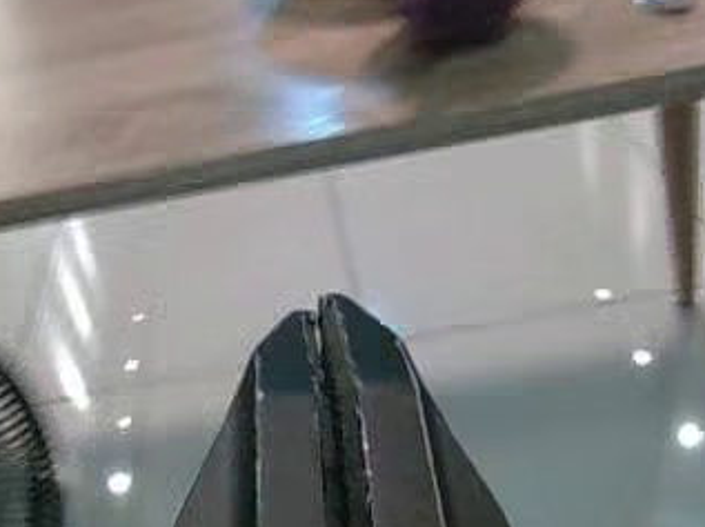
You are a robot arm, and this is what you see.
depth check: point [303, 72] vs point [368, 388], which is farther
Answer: Point [303, 72] is the more distant one.
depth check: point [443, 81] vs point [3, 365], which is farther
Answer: Point [3, 365] is the more distant one.
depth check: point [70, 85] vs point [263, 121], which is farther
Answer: Point [70, 85] is the more distant one.
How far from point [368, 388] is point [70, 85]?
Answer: That's roughly 0.422 metres.
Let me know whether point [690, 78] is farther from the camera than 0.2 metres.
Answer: Yes
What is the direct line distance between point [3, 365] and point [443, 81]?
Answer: About 0.386 metres.
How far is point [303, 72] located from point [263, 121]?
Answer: ~0.048 metres
